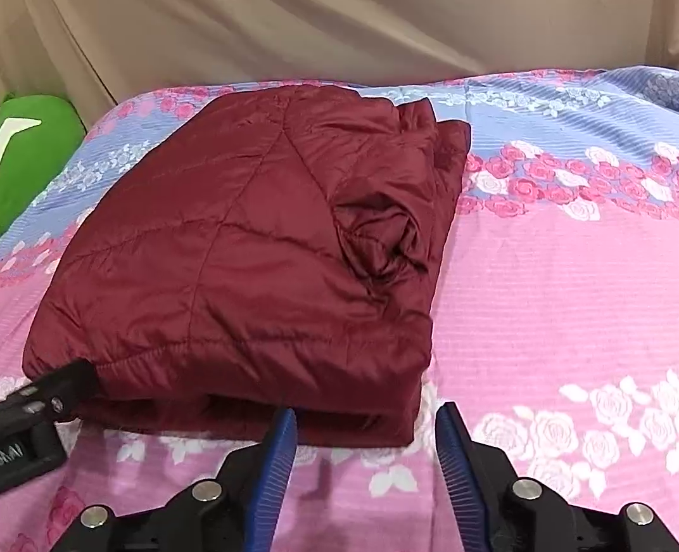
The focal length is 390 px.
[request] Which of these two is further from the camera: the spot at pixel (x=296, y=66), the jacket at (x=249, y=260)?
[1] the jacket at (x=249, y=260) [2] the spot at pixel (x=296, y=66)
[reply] [2]
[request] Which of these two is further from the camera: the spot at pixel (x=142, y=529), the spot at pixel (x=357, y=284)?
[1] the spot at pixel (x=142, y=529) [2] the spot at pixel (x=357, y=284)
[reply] [2]
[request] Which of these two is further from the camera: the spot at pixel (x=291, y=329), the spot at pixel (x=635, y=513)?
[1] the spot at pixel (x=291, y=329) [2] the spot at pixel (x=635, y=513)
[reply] [1]
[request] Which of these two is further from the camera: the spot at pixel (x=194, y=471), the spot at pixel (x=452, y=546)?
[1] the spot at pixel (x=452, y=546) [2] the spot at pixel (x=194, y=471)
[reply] [2]
